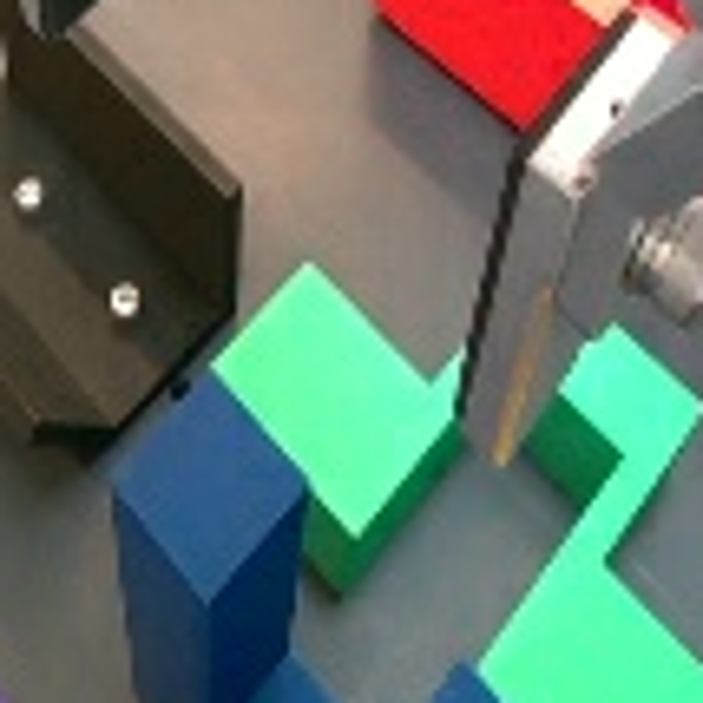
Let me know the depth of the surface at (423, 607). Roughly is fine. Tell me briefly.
Somewhere near 314 mm.
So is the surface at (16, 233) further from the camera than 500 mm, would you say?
No
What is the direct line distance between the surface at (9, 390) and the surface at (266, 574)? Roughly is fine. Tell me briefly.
The distance is about 109 mm.
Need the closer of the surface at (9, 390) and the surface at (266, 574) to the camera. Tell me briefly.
The surface at (266, 574) is nearer.
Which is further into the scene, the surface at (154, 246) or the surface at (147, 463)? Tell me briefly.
I'd go with the surface at (154, 246).
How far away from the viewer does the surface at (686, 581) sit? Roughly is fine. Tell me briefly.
328 mm, roughly.
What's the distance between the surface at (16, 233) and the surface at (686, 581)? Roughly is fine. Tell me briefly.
It comes to 237 mm.
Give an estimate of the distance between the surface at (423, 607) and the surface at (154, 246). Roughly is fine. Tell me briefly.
That's roughly 131 mm.
